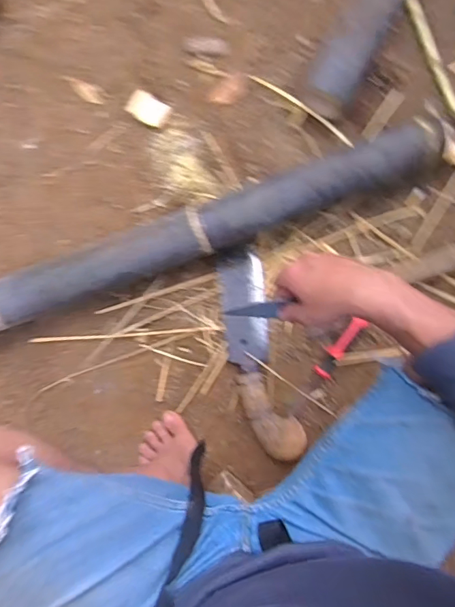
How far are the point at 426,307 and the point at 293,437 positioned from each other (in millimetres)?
384

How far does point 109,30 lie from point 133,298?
48.0cm

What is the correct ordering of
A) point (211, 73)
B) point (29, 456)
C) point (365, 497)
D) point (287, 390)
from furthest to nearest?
point (211, 73), point (287, 390), point (365, 497), point (29, 456)

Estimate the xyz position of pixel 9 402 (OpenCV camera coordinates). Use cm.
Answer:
(-37.5, 17.1, 76.3)

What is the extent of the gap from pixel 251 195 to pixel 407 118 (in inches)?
13.39

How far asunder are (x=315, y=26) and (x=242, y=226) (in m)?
0.396

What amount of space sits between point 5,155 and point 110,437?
1.722 ft

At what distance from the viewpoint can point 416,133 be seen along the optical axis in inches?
28.08

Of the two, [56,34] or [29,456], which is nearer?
[29,456]

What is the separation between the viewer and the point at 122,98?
0.837 metres

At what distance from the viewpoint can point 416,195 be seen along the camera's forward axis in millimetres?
791

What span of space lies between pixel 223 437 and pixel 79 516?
38.4 cm

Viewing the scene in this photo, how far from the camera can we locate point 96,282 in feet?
2.338

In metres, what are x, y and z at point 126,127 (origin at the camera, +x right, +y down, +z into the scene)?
(-0.180, -0.311, 0.830)

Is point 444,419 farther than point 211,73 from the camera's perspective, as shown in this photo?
No

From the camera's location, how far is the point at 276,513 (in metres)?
0.515

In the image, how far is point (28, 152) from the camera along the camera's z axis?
81.7cm

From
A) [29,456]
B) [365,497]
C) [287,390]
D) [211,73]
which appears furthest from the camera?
[211,73]

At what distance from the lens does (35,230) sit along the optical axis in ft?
2.660

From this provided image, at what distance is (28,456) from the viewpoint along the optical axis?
0.398 m

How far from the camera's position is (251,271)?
2.600 ft

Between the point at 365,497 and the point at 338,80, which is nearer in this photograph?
the point at 365,497

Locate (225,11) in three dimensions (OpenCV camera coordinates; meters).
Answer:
(-0.004, -0.529, 0.870)
